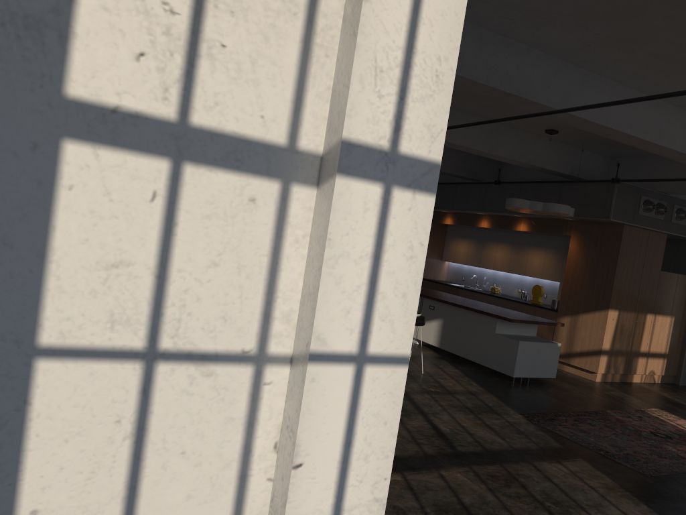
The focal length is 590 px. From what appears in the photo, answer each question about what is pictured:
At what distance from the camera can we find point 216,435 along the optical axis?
1.98m

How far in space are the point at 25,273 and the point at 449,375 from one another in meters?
7.64

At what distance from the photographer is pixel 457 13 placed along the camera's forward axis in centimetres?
208

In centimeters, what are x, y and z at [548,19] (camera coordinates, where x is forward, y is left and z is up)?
(524, -159, 221)

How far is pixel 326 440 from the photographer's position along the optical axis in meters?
2.03

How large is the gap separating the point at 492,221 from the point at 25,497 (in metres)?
11.7

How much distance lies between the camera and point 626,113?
267 inches

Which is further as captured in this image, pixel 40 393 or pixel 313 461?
pixel 313 461

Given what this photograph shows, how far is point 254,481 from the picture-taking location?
2.07 meters

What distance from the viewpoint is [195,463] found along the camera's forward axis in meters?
1.95

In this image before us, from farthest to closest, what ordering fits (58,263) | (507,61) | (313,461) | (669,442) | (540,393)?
(540,393) → (669,442) → (507,61) → (313,461) → (58,263)

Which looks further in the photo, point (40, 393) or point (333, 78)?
point (333, 78)

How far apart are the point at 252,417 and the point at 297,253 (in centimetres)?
58

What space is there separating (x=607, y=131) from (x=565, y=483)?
4.02 metres

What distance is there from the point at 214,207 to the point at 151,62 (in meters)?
0.46

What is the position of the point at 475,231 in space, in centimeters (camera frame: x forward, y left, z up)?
(1401, -254, 93)

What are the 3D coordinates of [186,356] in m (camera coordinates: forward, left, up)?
(1.90, 0.58, -0.27)

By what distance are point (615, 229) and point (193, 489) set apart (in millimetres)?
9476

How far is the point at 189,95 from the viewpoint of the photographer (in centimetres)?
180

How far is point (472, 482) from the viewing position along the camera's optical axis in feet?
15.8

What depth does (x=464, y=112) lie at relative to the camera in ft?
30.1

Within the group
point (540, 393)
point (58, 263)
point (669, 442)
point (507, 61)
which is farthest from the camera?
point (540, 393)

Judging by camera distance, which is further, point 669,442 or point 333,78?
point 669,442
